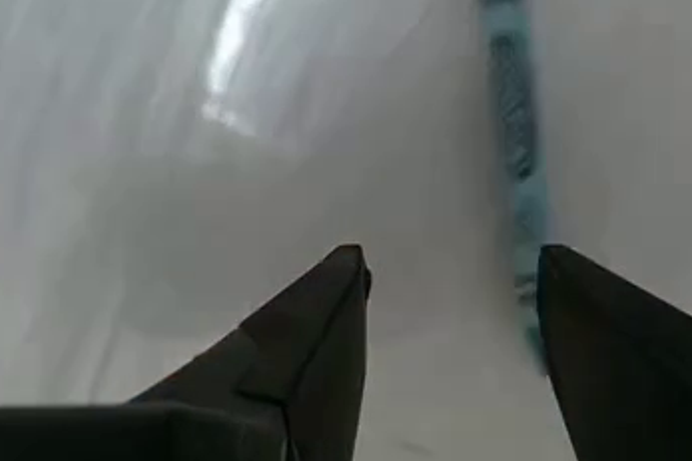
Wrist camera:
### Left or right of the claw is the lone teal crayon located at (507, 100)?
right

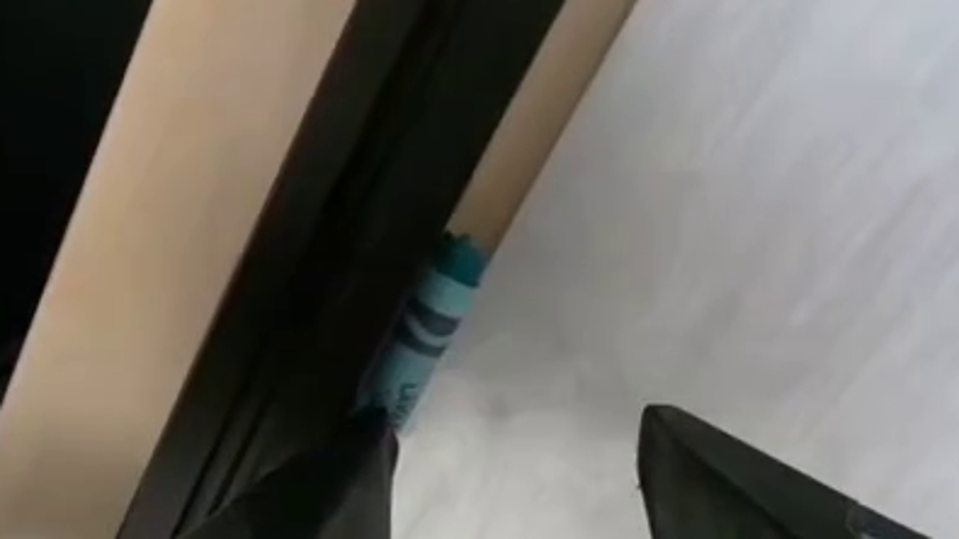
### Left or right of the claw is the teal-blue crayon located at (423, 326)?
left

